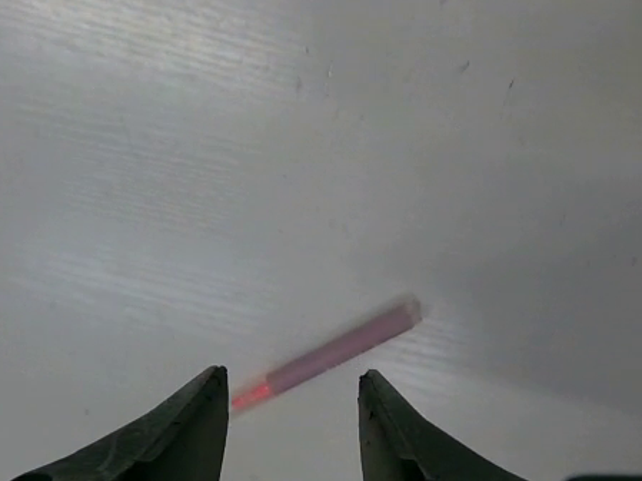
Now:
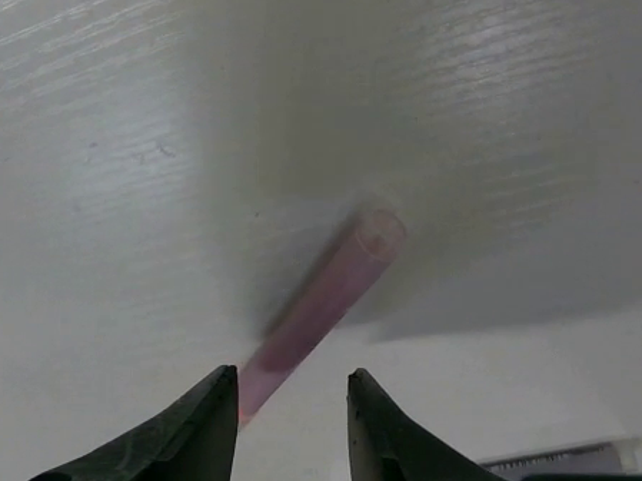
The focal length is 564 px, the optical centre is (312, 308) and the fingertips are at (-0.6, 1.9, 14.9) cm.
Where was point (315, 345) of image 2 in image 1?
[315, 375]
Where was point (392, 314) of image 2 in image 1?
[400, 362]
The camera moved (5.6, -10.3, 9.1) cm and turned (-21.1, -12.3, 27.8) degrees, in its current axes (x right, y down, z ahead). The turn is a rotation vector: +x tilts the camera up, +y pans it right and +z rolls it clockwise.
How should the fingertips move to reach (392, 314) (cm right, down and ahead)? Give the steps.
In image 1: (400, 362)
Lens distortion: small
Corrected for the turn = (400, 362) rotated by (21.1, 12.3, -27.8) degrees = (498, 69)
Disparity in y = 69 − 314 = -245 px
Pixels from centre = 69 − 308 = -239 px
Depth = (focal length × move down − pixels from centre × move ahead) / disparity = (564 × (-10.3) − (-239) × 9.1) / (-245) = (-5809.2 − (-2174.9)) / (-245) = -3634.3 / (-245) = 14.8 cm
Right of the camera = (x − centre x) × depth / focal length = (392 − 312) × 14.8 / 564 = 2.1 cm
Down from the camera = (y − centre y) × depth / focal length = (314 − 308) × 14.8 / 564 = 0.2 cm
From the fingertips = (right, down, depth) − fingertips = (2.1, 0.2, 14.8) − (-0.6, 1.9, 14.9) = (2.7, -1.7, -0.1) cm
Between the fingers? maybe
